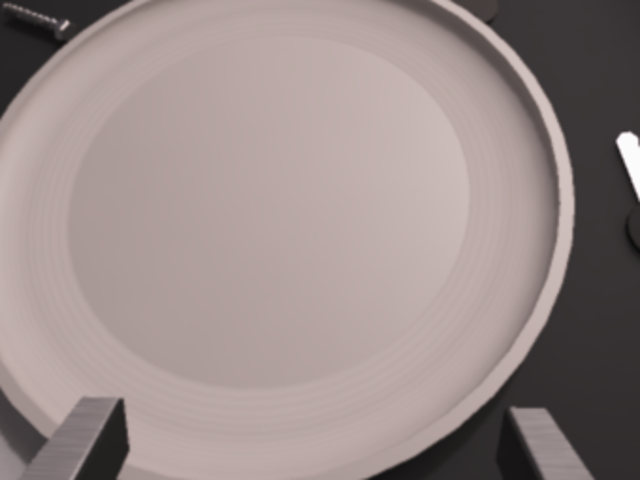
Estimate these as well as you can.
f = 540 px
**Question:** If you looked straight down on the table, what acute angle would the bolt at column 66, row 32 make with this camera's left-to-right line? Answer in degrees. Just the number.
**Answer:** 27

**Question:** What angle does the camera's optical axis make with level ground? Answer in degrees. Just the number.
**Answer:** 64

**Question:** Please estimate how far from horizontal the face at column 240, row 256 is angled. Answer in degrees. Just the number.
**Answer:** 0

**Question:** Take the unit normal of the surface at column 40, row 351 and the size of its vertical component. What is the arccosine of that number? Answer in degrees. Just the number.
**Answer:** 20

